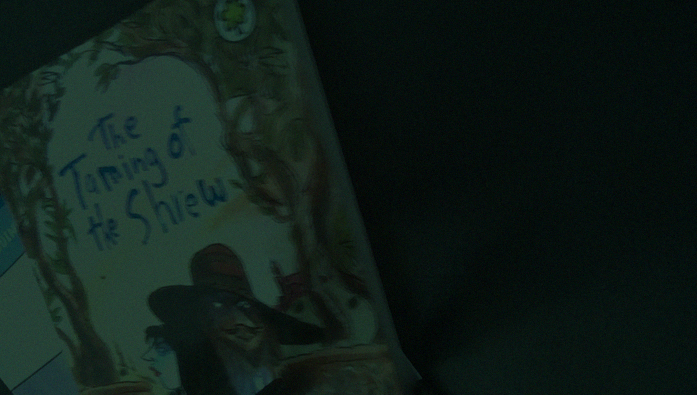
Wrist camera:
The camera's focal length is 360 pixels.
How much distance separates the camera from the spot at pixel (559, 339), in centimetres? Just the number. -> 9.8
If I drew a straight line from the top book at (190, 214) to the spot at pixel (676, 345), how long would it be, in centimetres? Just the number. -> 13.6
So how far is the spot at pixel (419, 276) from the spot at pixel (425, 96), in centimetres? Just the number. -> 5.1
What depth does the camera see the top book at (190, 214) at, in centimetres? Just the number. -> 10.2
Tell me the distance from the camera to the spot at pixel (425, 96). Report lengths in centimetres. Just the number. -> 9.8
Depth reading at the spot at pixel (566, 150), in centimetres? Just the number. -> 9.3
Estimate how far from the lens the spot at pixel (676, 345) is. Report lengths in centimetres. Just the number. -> 9.2
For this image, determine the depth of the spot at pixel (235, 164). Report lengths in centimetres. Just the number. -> 9.6
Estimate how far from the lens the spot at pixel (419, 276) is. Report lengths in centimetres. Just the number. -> 10.4
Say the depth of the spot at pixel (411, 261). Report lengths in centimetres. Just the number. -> 10.4
